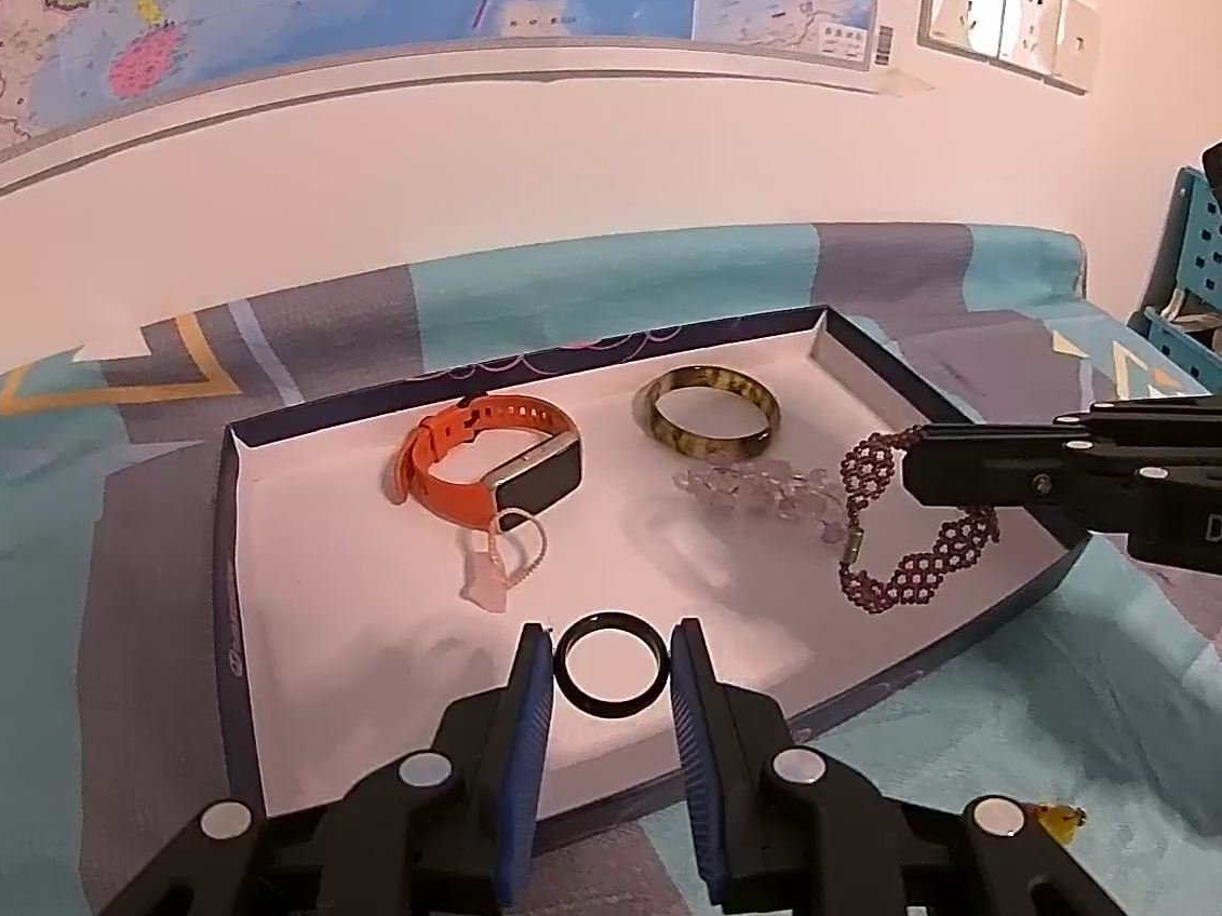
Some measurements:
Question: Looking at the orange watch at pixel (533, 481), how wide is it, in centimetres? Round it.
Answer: 7cm

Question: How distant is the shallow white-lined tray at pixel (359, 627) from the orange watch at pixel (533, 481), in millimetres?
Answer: 80mm

